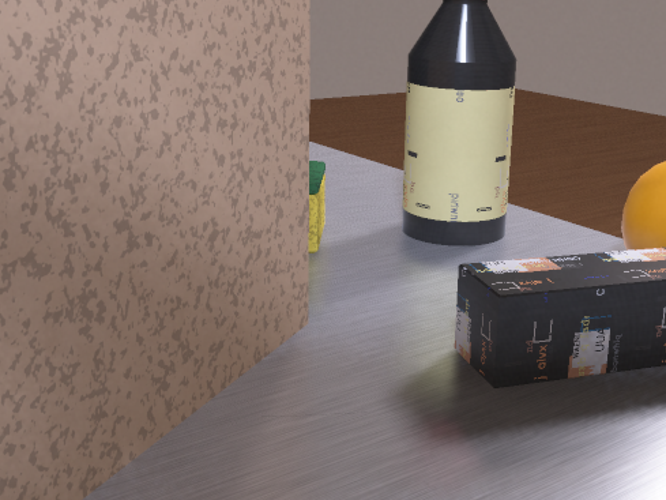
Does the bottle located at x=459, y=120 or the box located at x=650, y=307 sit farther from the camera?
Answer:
The bottle.
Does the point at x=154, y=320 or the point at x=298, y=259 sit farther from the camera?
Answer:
The point at x=298, y=259.
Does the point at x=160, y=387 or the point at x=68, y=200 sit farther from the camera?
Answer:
The point at x=160, y=387.
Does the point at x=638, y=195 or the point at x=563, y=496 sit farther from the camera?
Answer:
The point at x=638, y=195.
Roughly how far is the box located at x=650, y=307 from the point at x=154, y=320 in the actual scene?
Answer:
19.9 cm.
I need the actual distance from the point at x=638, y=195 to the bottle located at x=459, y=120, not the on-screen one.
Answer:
11.4 cm.
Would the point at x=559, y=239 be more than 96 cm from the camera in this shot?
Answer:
No.
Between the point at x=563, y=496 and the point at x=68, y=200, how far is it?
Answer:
17.6 cm.
